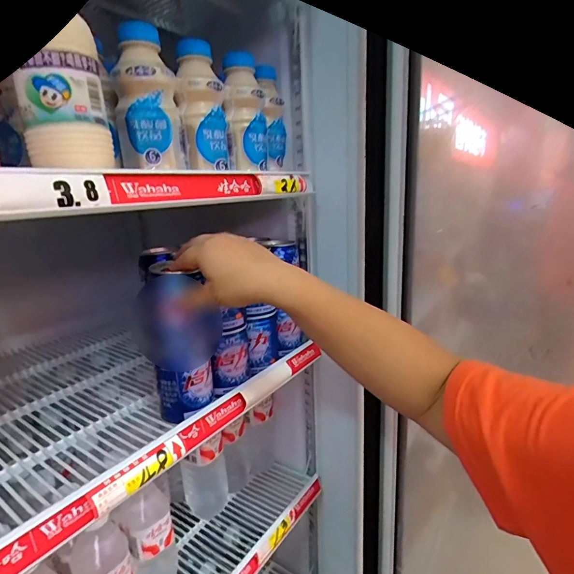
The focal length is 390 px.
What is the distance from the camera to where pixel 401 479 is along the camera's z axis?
611 mm

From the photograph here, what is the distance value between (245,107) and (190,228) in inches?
14.39

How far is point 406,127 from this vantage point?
49.4cm

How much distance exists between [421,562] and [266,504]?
10.49 inches

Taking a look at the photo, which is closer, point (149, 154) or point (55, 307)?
point (149, 154)

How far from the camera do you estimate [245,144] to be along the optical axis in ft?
1.599

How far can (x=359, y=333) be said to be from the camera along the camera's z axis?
1.148 ft

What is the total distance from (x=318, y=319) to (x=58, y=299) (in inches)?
28.94

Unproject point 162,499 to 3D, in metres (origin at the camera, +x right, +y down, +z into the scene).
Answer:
(-0.166, 0.283, 0.516)

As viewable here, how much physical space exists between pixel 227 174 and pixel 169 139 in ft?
0.225

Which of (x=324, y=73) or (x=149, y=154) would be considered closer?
(x=149, y=154)

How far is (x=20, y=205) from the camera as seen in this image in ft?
0.858

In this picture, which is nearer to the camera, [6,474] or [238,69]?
[6,474]

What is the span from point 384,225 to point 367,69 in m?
0.201

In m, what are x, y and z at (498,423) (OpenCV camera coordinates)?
(0.156, 0.100, 0.286)

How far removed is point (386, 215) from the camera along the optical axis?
0.521 metres

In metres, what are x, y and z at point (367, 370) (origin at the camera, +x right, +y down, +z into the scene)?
(0.075, 0.078, 0.362)

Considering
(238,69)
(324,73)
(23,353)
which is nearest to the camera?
(238,69)

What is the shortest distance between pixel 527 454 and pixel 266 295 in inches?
8.89

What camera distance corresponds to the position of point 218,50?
61.5 centimetres

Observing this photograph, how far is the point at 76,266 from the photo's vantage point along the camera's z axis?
85.4 cm

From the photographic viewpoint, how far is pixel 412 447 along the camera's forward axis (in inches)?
23.08

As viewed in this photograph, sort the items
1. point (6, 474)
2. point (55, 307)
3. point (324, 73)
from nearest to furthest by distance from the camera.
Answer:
1. point (6, 474)
2. point (324, 73)
3. point (55, 307)
